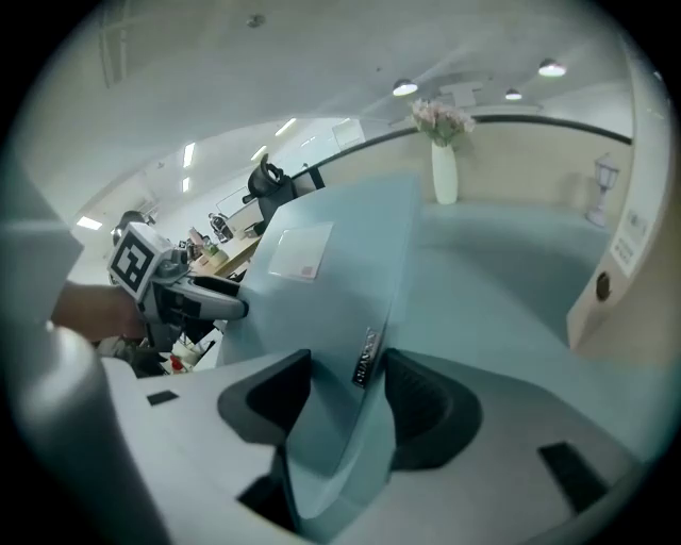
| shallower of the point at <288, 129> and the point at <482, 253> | the point at <482, 253> |
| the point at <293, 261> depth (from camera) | 13.7 centimeters |
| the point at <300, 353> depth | 8.8 centimeters |
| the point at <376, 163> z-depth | 53.2 centimeters |
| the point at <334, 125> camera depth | 392.9 centimeters |
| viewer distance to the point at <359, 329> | 9.5 centimeters |
